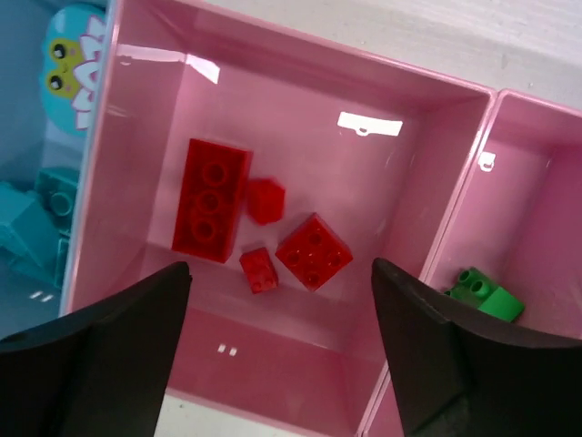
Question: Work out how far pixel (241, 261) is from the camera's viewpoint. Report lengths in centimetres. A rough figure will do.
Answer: ~22 centimetres

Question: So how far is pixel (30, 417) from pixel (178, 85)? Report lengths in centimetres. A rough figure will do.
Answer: ~18 centimetres

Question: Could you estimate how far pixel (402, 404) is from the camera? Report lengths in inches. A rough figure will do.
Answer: ~4 inches

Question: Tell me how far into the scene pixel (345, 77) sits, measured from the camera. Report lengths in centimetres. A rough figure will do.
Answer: ~18 centimetres

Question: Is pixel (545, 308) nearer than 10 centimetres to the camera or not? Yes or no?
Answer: No

